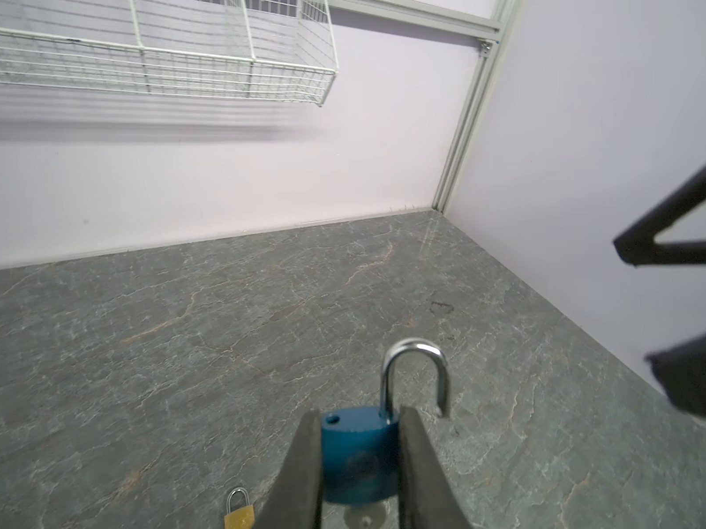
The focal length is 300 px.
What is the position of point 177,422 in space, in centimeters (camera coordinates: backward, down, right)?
(-32.7, 16.2, -19.1)

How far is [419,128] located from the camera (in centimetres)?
70.5

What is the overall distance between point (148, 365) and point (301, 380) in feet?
0.62

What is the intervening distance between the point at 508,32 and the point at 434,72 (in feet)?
0.55

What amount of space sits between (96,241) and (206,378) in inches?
13.53

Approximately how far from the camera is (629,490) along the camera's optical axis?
1.136ft

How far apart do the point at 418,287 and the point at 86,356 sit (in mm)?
495

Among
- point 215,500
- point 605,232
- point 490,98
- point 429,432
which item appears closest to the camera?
point 215,500

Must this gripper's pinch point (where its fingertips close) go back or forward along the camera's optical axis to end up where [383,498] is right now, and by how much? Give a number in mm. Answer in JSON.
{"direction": "back", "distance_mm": 33}

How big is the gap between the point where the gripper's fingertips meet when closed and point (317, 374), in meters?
0.32

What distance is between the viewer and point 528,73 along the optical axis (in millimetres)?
607

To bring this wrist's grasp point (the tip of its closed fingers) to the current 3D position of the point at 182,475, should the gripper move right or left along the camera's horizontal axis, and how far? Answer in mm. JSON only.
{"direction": "left", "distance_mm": 166}

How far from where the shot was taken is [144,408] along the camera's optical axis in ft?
1.09

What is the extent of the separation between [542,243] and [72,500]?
783 mm

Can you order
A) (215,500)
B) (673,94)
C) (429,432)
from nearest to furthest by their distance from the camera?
1. (215,500)
2. (429,432)
3. (673,94)

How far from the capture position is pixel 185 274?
0.49 meters

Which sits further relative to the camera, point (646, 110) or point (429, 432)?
point (646, 110)

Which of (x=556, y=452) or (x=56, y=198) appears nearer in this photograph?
(x=556, y=452)

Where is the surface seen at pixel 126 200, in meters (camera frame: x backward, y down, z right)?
(-0.505, -0.102, -0.385)

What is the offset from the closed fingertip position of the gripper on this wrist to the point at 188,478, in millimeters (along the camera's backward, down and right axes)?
(-197, 145, -160)

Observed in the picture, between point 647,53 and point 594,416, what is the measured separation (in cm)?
52.1

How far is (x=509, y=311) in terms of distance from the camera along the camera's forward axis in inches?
21.63

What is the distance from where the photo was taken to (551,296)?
62.6cm

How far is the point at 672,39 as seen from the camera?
1.415 ft

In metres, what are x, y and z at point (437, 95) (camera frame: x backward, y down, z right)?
(-0.677, -0.363, 0.194)

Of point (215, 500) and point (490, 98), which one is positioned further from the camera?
point (490, 98)

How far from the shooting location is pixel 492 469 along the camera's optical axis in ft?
1.12
